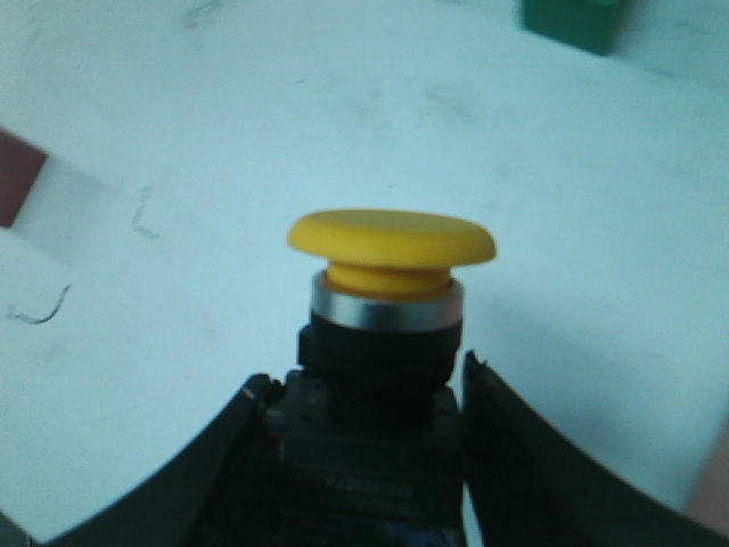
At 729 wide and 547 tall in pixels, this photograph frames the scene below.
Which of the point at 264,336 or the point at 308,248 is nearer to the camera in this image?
the point at 308,248

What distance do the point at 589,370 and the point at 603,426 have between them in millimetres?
27

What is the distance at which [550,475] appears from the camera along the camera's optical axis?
0.075m

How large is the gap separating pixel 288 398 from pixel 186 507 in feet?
0.104

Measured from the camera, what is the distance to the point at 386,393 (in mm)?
99

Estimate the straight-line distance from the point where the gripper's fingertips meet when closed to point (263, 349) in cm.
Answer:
21.8

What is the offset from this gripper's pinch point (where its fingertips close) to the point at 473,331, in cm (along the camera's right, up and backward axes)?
(5.7, -0.6, -18.4)

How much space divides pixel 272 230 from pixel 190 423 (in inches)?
4.80

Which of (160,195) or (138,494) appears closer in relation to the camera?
(138,494)

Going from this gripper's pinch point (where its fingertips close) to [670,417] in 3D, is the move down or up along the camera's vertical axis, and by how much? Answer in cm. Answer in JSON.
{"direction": "down", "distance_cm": 4.4}

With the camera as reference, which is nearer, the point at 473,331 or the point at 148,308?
the point at 473,331

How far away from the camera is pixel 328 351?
3.97 inches

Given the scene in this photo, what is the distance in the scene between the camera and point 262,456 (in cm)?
8.7

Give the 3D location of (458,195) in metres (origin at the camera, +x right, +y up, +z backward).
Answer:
(0.054, 0.036, -0.312)

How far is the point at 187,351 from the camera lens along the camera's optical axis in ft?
1.101

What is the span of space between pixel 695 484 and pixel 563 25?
0.770 feet

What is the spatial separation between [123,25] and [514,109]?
10.27 inches

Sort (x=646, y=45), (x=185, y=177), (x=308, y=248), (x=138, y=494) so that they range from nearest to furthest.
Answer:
(x=138, y=494) < (x=308, y=248) < (x=646, y=45) < (x=185, y=177)

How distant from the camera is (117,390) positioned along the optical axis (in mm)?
342

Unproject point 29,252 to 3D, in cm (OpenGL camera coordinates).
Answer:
(-21.6, 0.5, -36.9)

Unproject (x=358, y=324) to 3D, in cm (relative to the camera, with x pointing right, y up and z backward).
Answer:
(0.0, -1.1, -9.7)

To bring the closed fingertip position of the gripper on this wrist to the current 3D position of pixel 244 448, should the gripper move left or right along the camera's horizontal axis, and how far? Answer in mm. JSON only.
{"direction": "left", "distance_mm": 21}

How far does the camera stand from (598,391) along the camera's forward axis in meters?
0.283

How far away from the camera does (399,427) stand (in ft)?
0.334

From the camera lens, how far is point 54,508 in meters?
0.341

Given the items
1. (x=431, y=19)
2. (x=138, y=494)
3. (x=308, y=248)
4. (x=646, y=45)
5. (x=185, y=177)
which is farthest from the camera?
(x=185, y=177)

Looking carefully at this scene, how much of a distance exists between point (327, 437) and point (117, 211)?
0.308 meters
